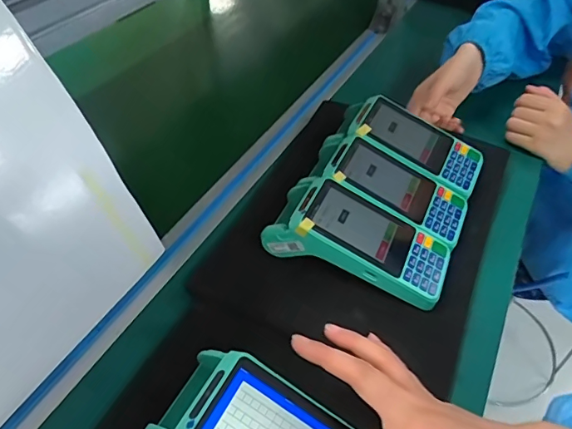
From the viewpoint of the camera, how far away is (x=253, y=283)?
0.455m

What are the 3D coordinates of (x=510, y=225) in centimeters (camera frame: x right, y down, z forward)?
(24.5, 1.2, 51.1)

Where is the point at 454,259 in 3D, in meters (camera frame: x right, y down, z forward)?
(0.167, 0.045, 0.466)

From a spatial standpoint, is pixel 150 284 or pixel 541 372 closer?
pixel 150 284

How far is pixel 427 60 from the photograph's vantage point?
82.8 cm

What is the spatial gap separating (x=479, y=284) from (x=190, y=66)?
99.2cm

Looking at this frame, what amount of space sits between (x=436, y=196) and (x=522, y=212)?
118 millimetres

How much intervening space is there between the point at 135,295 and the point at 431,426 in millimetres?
294

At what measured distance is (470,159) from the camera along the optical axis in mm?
529

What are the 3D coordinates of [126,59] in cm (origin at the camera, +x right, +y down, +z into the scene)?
(-40.0, -38.9, 117.9)

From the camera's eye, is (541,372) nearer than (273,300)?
No

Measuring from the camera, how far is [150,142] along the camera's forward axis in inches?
54.31

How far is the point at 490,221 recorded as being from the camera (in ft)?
1.662

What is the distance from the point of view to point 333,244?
419 millimetres

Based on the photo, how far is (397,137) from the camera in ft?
1.696

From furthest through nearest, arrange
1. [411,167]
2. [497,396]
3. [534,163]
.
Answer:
[497,396] > [534,163] > [411,167]

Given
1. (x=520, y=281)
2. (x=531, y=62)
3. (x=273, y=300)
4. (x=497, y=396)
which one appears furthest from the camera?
(x=497, y=396)

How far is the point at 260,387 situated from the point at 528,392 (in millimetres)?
1117

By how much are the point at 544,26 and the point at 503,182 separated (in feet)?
0.961

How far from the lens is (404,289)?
0.419 m

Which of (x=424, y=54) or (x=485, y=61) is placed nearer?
(x=485, y=61)

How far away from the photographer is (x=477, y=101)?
65.4cm

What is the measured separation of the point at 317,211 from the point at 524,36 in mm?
453
